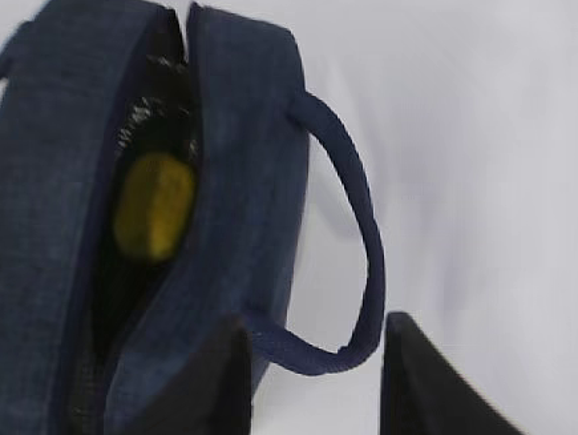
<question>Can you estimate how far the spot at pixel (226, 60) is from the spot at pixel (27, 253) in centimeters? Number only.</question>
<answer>12.2</answer>
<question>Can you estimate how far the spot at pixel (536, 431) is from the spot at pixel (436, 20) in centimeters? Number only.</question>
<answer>33.1</answer>
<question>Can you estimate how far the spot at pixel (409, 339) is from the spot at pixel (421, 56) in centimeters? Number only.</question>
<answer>46.3</answer>
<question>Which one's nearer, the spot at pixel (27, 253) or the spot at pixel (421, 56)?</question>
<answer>spot at pixel (27, 253)</answer>
